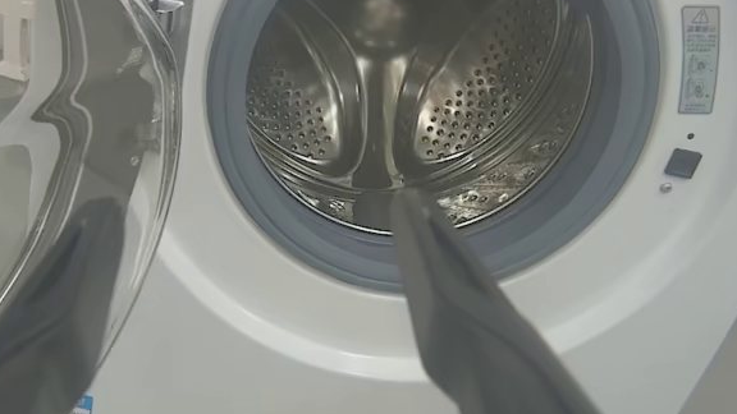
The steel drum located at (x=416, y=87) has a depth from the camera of 82.9cm.
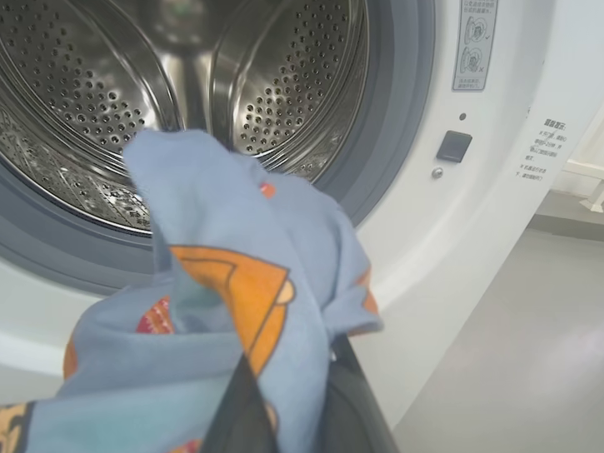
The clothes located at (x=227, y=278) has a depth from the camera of 8.0cm.
